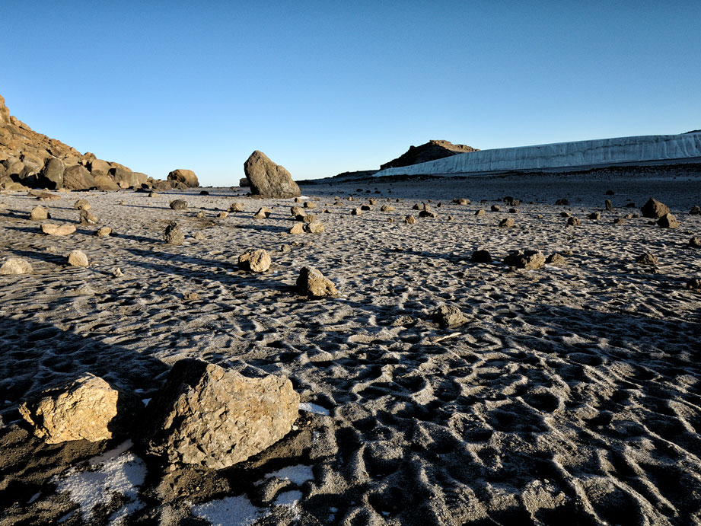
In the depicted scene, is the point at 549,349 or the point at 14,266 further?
the point at 14,266

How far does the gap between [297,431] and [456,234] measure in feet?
26.3

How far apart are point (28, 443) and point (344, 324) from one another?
270 centimetres

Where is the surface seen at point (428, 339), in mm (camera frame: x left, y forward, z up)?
(-750, 3871, -729)

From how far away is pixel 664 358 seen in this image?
3.52m

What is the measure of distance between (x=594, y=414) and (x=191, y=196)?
69.4 ft

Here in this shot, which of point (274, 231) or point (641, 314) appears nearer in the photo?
point (641, 314)

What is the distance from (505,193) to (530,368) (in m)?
20.7

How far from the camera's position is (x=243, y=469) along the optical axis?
212cm

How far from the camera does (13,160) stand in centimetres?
2902

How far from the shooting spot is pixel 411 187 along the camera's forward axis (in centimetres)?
3009

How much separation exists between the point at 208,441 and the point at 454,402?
1636 mm

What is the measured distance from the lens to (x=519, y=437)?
241cm

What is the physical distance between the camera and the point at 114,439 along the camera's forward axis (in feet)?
7.51

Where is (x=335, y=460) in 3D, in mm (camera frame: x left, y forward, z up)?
(84, 2210, -1089)

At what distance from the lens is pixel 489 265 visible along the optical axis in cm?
674

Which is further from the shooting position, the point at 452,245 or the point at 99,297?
the point at 452,245

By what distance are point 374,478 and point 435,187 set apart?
2866 cm

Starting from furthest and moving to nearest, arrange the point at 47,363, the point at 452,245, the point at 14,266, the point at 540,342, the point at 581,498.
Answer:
the point at 452,245, the point at 14,266, the point at 540,342, the point at 47,363, the point at 581,498

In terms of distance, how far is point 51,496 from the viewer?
187 cm

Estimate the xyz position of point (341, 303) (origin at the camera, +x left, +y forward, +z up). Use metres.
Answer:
(0.11, 4.91, -0.49)

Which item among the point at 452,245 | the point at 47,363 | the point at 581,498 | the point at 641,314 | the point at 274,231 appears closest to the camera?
the point at 581,498

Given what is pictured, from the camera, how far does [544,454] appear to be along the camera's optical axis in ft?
7.46
